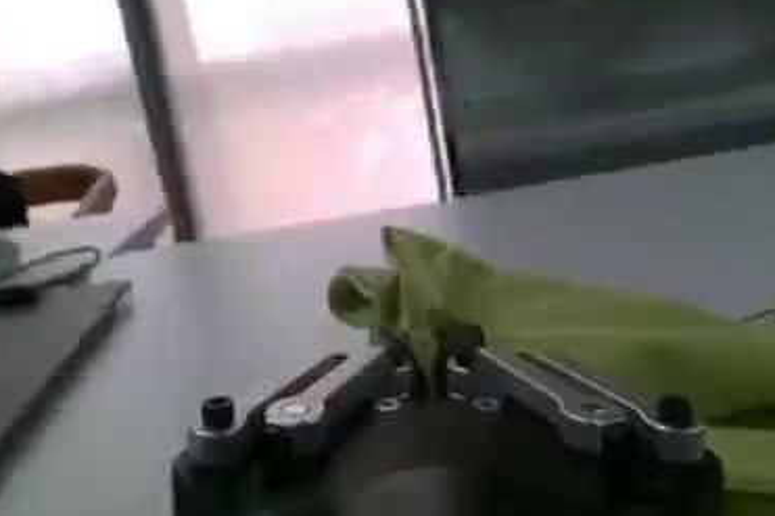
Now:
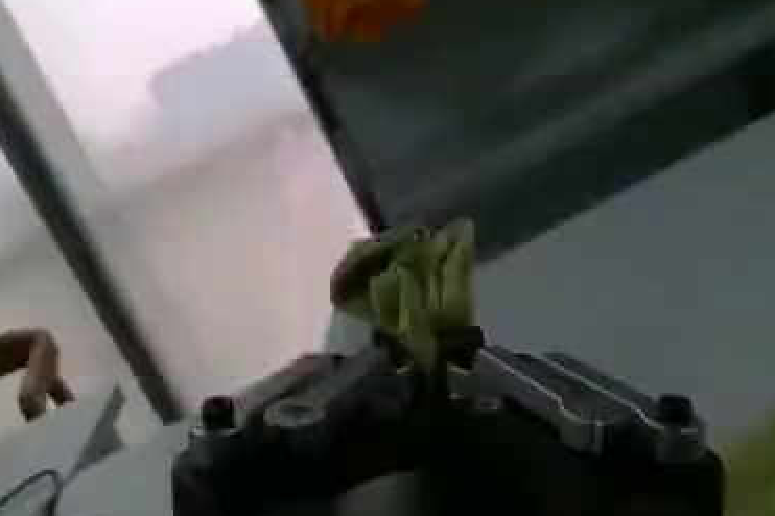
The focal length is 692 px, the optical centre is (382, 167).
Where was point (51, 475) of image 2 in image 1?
[92, 250]
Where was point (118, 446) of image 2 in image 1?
[150, 246]
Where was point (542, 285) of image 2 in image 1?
[599, 206]
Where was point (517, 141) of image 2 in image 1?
[607, 116]
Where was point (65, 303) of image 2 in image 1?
[133, 154]
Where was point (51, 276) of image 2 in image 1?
[128, 125]
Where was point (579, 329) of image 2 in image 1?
[626, 241]
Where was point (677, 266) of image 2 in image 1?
[745, 215]
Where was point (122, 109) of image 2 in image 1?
out of view
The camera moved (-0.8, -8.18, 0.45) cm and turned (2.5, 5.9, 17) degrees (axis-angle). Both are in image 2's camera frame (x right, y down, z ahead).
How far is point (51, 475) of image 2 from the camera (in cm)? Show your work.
Match in image 1: (92, 250)
Lens distortion: small
Corrected for the turn = (92, 250) rotated by (-2.5, -5.9, -17) degrees = (47, 382)
Parallax in y = 382 − 475 = -93 px
Pixels from centre = 382 − 167 = 215 px
Depth = (focal length × move down − pixels from centre × move ahead) ÷ parallax = (692 × (-8.18) − 215 × 0.45) ÷ (-93) = (-5660.56 − 96.75) ÷ (-93) = -5757.31 ÷ (-93) = 61.9 cm
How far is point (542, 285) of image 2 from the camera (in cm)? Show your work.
Match in image 1: (599, 206)
Lens distortion: small
Corrected for the turn = (599, 206) rotated by (-2.5, -5.9, -17) degrees = (530, 181)
Parallax in y = 181 − 285 = -104 px
Pixels from centre = 181 − 167 = 14 px
Depth = (focal length × move down − pixels from centre × move ahead) ÷ parallax = (692 × (-8.18) − 14 × 0.45) ÷ (-104) = (-5660.56 − 6.3) ÷ (-104) = -5666.86 ÷ (-104) = 54.5 cm
